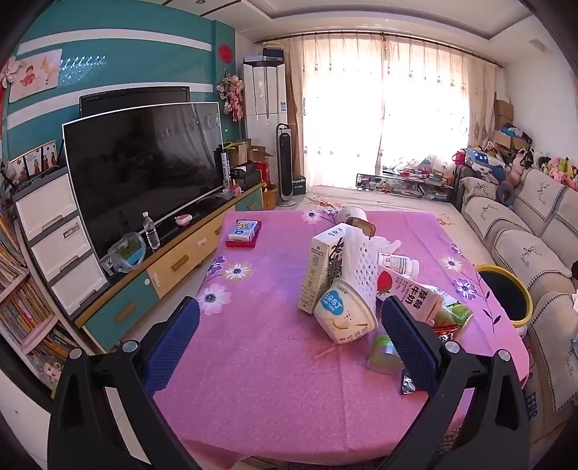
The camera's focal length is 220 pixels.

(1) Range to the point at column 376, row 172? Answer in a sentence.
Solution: Relative to the camera, the point at column 376, row 172 sits at a depth of 106.6 inches.
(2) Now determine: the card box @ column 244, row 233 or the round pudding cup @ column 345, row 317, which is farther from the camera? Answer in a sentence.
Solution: Between the card box @ column 244, row 233 and the round pudding cup @ column 345, row 317, the greater distance from the camera belongs to the card box.
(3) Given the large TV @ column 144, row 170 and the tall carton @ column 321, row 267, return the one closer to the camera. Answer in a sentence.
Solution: The nearer to the camera, of the large TV @ column 144, row 170 and the tall carton @ column 321, row 267, is the tall carton.
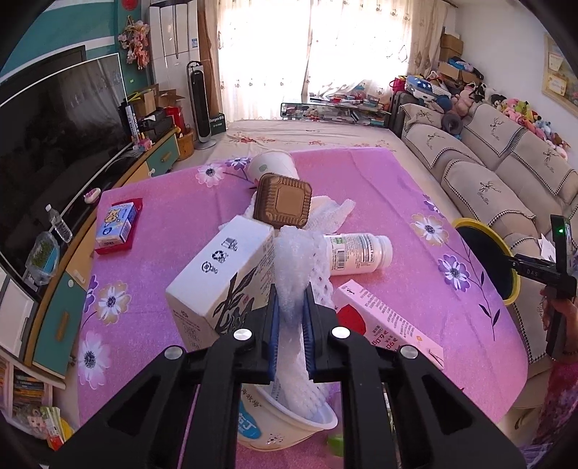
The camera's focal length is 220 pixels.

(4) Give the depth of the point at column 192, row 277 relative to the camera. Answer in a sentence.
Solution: The distance from the camera to the point at column 192, row 277 is 4.4 inches.
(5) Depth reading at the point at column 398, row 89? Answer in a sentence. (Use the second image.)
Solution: The range from the camera to the point at column 398, row 89 is 75.5 inches.
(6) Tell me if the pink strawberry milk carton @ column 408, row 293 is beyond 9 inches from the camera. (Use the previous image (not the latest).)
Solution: Yes.
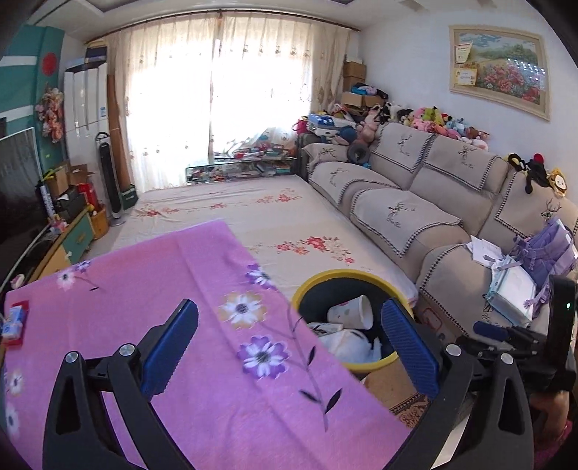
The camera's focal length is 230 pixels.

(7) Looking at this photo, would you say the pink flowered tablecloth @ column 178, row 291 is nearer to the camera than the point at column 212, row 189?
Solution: Yes.
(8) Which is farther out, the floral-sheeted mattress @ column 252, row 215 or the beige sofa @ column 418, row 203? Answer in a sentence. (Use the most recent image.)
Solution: Between the beige sofa @ column 418, row 203 and the floral-sheeted mattress @ column 252, row 215, the one that lies farther from the camera is the floral-sheeted mattress.
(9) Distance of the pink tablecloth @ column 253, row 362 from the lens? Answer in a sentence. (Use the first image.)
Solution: The z-distance from the camera to the pink tablecloth @ column 253, row 362 is 10.3 inches.
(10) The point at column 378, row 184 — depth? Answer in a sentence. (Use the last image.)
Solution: The distance between the camera and the point at column 378, row 184 comes out to 65.6 inches.
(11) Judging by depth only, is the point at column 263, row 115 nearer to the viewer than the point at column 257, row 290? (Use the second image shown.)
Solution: No.
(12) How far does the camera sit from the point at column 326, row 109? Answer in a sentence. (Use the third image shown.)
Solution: The depth of the point at column 326, row 109 is 103.9 inches.
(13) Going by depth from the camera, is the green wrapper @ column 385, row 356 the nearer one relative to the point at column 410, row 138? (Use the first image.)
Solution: Yes.
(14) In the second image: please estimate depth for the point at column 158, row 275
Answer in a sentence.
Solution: Looking through the camera, the point at column 158, row 275 is about 9.7 inches away.
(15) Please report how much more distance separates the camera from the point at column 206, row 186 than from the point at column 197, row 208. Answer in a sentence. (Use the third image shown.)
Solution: Along the viewing axis, the point at column 206, row 186 lies beyond the point at column 197, row 208 by 16.7 inches.
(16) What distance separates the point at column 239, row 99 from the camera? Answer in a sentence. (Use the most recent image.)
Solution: Relative to the camera, the point at column 239, row 99 sits at a depth of 91.5 inches.
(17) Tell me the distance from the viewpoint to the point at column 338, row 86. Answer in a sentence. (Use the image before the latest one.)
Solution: Measured from the camera, the point at column 338, row 86 is 87.7 inches away.
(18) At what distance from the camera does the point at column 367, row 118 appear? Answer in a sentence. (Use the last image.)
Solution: The image puts the point at column 367, row 118 at a depth of 86.8 inches.
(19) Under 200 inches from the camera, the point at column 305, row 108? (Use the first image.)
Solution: Yes.
